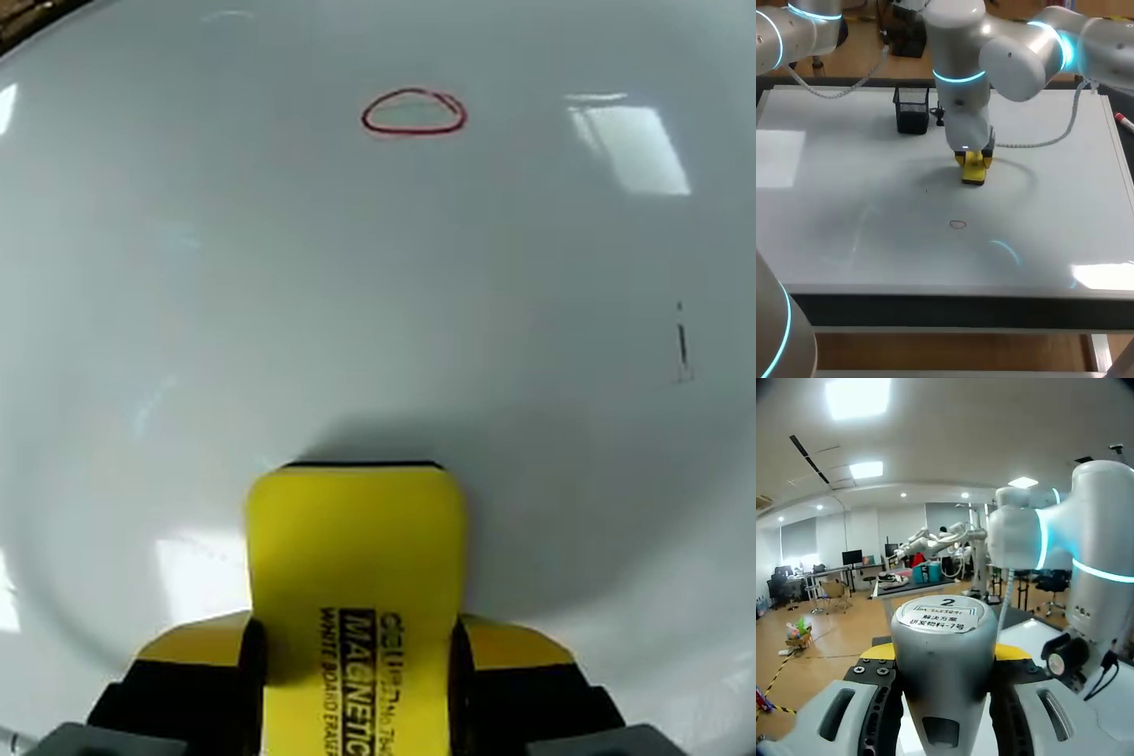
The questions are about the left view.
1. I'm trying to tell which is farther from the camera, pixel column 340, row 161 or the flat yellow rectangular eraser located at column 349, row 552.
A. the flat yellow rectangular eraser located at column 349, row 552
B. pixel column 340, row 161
B. pixel column 340, row 161
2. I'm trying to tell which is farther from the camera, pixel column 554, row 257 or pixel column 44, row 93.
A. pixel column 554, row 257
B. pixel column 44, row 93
B. pixel column 44, row 93
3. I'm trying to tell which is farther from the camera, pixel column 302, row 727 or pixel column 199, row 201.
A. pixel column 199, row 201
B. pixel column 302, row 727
A. pixel column 199, row 201
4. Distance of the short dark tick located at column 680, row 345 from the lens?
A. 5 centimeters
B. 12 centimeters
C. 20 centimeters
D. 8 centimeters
B. 12 centimeters
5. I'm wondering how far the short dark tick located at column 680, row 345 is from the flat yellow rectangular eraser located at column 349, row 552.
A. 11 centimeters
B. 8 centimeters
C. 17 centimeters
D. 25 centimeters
A. 11 centimeters
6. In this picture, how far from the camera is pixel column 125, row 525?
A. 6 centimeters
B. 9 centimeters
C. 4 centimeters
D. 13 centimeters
D. 13 centimeters
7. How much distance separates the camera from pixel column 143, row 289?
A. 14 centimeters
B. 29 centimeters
A. 14 centimeters
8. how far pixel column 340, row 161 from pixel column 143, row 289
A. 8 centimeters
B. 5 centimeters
A. 8 centimeters
